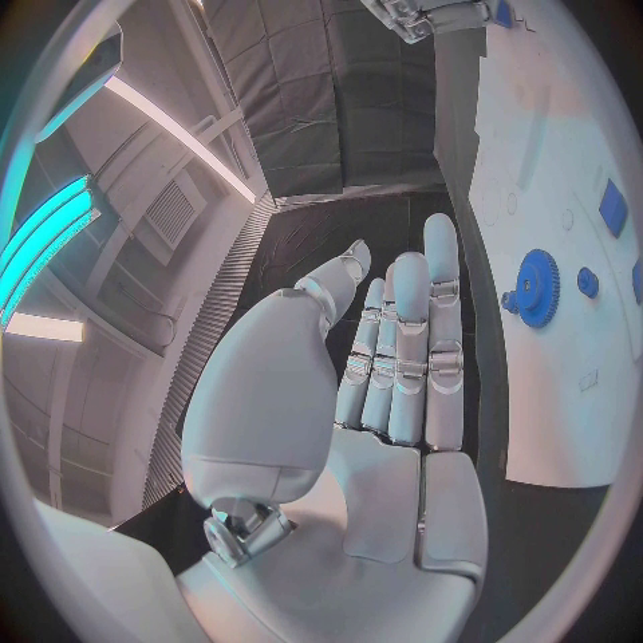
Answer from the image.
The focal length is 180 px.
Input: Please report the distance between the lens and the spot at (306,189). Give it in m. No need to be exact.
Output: approx. 1.37 meters
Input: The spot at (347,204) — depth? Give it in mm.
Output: approx. 1329 millimeters
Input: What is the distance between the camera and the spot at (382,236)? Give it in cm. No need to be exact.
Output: approx. 107 centimeters
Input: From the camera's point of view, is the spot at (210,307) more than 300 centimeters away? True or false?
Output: false
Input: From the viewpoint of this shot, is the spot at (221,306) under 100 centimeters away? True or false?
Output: false
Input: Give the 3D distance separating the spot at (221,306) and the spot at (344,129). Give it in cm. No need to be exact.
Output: approx. 163 centimeters
